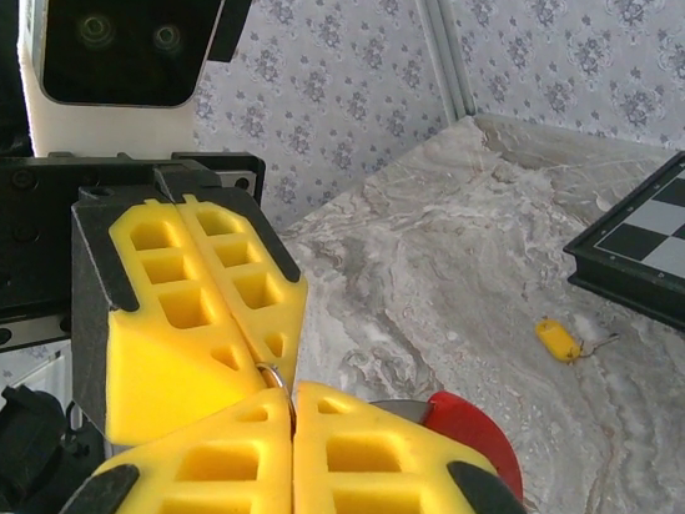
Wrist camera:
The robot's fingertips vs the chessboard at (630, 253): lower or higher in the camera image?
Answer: Lower
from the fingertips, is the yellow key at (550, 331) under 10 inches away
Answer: No
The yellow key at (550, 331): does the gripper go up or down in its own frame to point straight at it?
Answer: down
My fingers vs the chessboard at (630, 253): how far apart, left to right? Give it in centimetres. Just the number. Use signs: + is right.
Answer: 29.8
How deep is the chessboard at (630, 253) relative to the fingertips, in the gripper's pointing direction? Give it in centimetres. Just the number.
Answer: 29.8
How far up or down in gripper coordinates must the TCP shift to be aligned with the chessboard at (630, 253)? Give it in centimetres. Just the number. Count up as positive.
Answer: -12.8
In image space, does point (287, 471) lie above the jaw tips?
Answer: No
